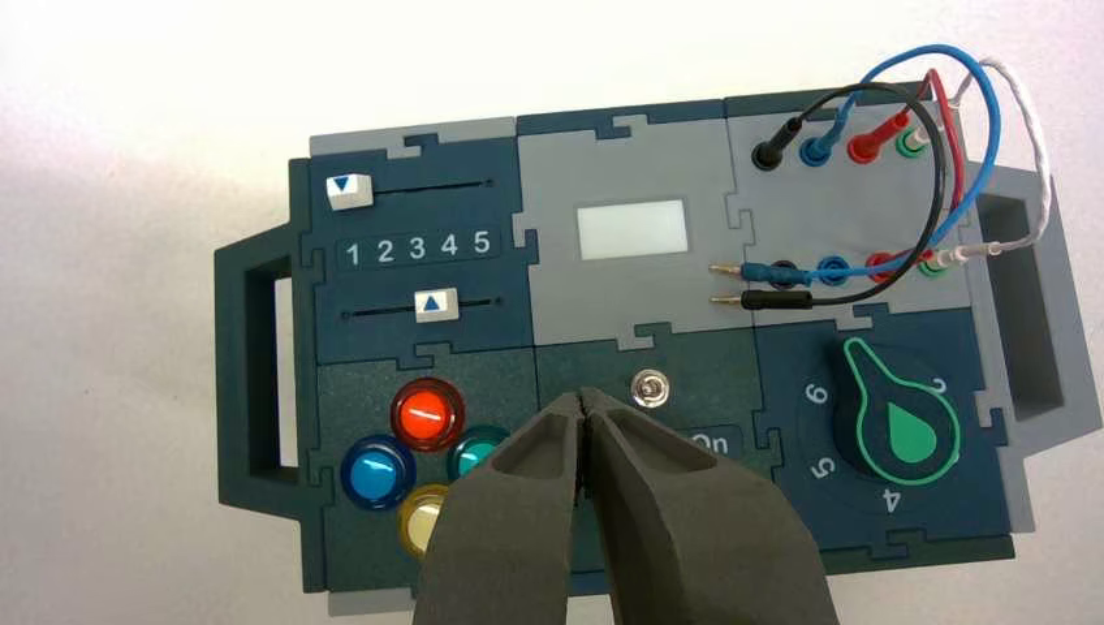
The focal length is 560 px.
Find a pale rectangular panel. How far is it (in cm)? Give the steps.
Pixel: (634, 231)
Edge pixels: (578, 234), (685, 225)
Span in pixels = √((685 − 578)² + (234 − 225)²) = 107 px
True span ≈ 5.0 cm
Distance = focal length × true span ÷ span in pixels = 560 × 5.0 ÷ 107 = 26.2 cm
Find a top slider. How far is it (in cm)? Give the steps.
Pixel: (350, 194)
Edge pixels: (327, 194), (372, 188)
Span in pixels = √((372 − 327)² + (194 − 188)²) = 45 px
True span ≈ 2.0 cm
Distance = focal length × true span ÷ span in pixels = 560 × 2.0 ÷ 45 = 24.9 cm
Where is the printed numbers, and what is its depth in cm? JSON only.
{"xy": [418, 246], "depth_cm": 26.1}
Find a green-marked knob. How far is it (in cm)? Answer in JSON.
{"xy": [900, 414], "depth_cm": 23.4}
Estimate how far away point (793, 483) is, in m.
0.243
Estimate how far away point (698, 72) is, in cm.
35.9
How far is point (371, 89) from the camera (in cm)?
36.5
